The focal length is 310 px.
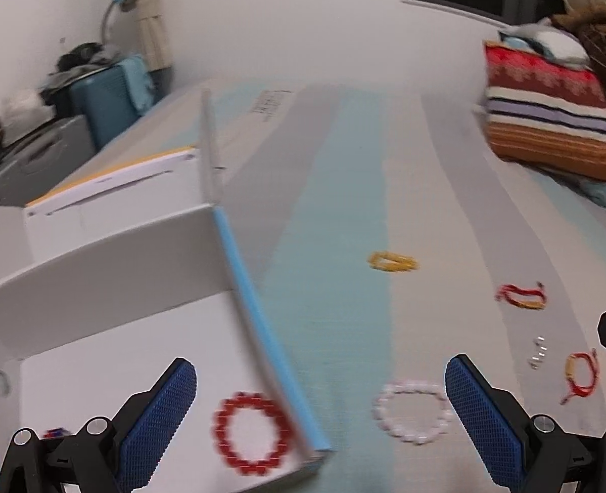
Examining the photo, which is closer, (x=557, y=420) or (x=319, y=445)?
(x=319, y=445)

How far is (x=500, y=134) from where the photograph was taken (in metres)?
0.729

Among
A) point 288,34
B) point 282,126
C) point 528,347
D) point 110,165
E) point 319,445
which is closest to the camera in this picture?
point 319,445

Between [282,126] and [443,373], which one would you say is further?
[282,126]

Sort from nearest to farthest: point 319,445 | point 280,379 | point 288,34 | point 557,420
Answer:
1. point 319,445
2. point 280,379
3. point 557,420
4. point 288,34

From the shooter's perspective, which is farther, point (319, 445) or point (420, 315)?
point (420, 315)

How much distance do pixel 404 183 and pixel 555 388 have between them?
1.504ft

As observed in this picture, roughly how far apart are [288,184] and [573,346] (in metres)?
0.537

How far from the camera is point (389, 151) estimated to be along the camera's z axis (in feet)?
2.335

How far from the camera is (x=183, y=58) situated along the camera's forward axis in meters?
1.123

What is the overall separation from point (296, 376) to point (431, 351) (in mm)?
142

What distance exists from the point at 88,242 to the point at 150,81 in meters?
1.164

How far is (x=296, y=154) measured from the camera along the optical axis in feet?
2.247

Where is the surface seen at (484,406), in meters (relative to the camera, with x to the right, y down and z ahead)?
(0.053, 0.046, 0.071)

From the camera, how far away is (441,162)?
685 millimetres

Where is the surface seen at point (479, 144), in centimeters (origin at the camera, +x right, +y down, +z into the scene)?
(53.0, -32.4, 80.2)

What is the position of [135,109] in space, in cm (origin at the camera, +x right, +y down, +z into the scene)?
(-66.6, -55.8, 102.6)

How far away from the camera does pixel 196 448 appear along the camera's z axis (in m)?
0.222

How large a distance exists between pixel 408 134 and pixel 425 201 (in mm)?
370

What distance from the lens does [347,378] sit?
27.5 centimetres

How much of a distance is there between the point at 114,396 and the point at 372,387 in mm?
264

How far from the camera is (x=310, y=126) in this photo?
0.836m

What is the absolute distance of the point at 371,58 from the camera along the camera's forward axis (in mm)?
1041
